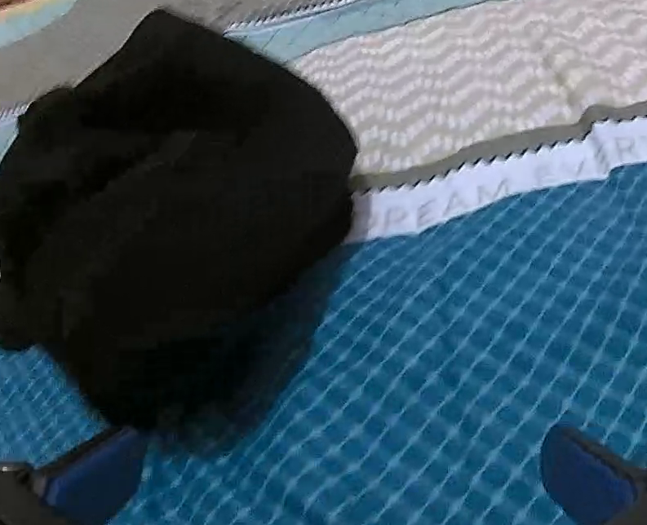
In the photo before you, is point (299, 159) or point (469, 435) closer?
point (469, 435)

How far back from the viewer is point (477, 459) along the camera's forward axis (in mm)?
199

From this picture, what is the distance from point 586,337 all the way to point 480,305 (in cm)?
4.9

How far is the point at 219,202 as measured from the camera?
0.27m

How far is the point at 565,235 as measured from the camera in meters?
0.26

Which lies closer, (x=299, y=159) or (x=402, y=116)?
(x=299, y=159)

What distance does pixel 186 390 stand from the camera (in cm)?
26.4

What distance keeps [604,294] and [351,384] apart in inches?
4.32

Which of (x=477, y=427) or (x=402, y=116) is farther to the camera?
(x=402, y=116)

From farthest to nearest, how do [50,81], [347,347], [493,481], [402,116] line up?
[50,81]
[402,116]
[347,347]
[493,481]

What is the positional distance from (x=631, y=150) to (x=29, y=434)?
1.165 feet

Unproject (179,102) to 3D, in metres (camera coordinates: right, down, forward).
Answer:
(-0.069, -0.076, 0.278)

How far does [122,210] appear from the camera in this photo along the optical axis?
25.7 cm

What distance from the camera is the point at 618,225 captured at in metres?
0.26

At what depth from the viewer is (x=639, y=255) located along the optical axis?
0.769 feet

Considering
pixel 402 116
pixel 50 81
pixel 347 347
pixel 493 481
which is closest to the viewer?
pixel 493 481

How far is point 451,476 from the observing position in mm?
199

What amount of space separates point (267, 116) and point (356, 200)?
3.08 inches

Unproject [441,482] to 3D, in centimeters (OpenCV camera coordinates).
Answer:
(4.1, 7.6, 19.8)

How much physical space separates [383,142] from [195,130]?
0.15 meters

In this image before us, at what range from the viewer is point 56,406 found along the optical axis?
0.29m

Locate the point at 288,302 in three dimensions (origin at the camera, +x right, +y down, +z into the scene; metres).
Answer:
(-0.017, 0.019, 0.295)

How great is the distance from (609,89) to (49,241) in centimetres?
33.8
